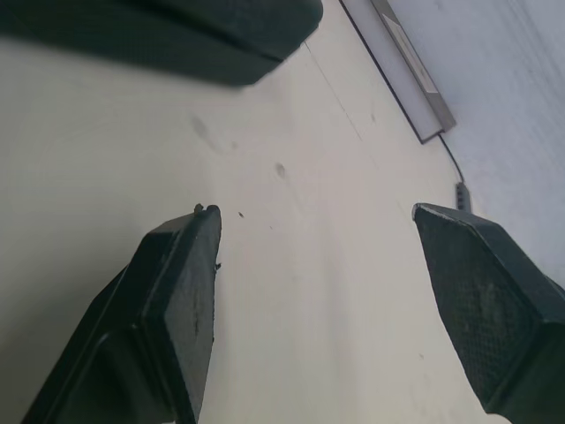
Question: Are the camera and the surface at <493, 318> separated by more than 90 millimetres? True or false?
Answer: False.

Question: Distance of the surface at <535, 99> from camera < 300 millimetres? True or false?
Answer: False.

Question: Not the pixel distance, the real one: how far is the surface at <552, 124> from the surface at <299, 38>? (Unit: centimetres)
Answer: Approx. 60.0 centimetres.

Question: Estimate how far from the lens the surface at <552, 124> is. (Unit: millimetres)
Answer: Approx. 572 millimetres.

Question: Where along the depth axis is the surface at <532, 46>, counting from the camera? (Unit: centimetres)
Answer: Approx. 56.0 centimetres.

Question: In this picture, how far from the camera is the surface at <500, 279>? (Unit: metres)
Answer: Approx. 0.061 metres.

